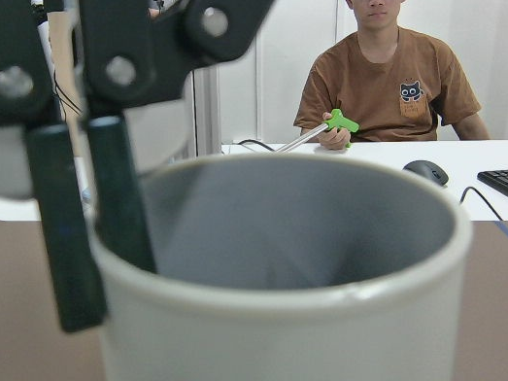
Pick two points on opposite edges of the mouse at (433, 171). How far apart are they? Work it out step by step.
Actual span ~ 8.5 cm
Opposite edges: (411, 162), (448, 178)
Span in the image = sqrt((448 - 411)**2 + (178 - 162)**2) = 40 px
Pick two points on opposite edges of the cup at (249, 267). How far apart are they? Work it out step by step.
Actual span ~ 7.2 cm
Opposite edges: (99, 267), (463, 267)
Span in the image = 463 - 99 = 364 px
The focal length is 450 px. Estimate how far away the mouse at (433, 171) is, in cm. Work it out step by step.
Depth = focal length * actual span / span in the image = 450 * 8.5 / 40 = 95.6 cm
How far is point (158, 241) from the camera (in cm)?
13.8
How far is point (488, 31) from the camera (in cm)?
236.1
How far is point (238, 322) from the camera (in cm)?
7.3
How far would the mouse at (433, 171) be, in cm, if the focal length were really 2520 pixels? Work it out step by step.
Depth = focal length * actual span / span in the image = 2520 * 8.5 / 40 = 535.5 cm
